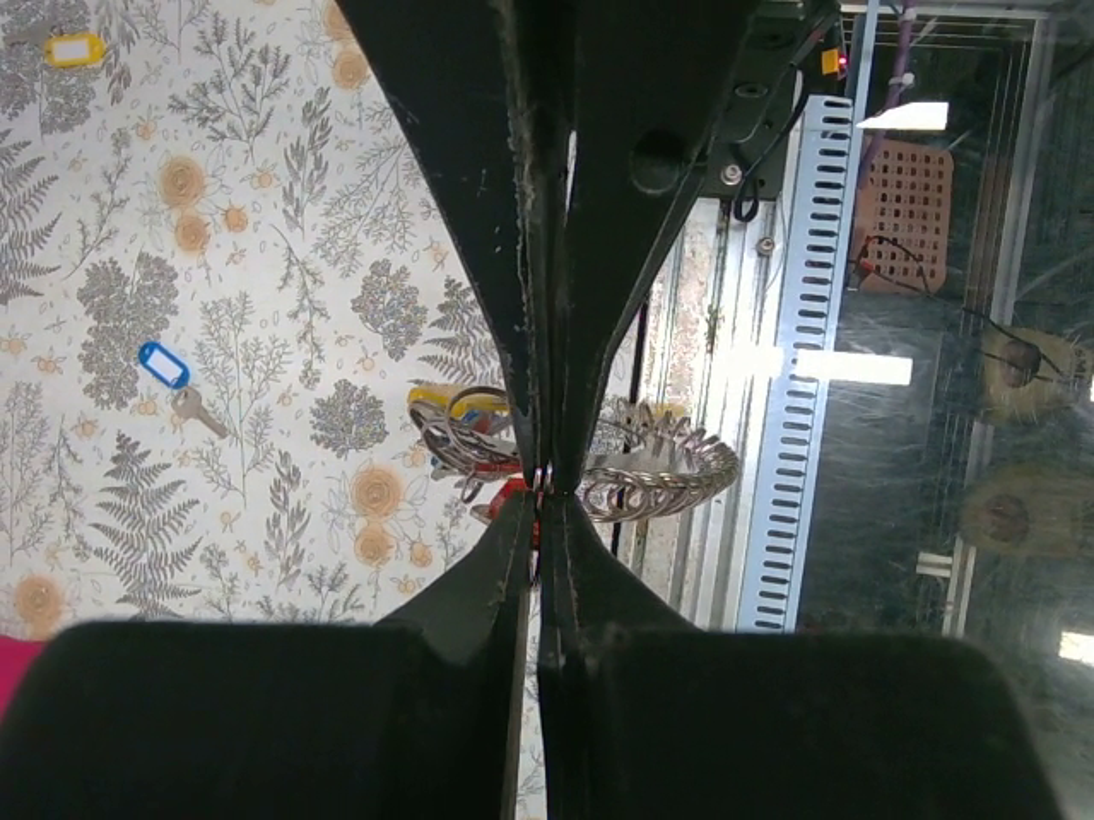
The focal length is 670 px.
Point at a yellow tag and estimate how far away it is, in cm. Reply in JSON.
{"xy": [74, 50], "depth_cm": 52.4}
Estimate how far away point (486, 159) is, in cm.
9.2
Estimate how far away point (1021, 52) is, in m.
0.434
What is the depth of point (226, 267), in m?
0.515
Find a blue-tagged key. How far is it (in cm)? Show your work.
Pixel: (158, 359)
Opposite edges: (141, 347), (186, 384)
Apparent size = sqrt((186 - 141)^2 + (384 - 347)^2) = 58 px
Actual size ≈ 4.8 cm
Depth = focal length * actual size / apparent size = 670 * 4.8 / 58 = 55.4 cm
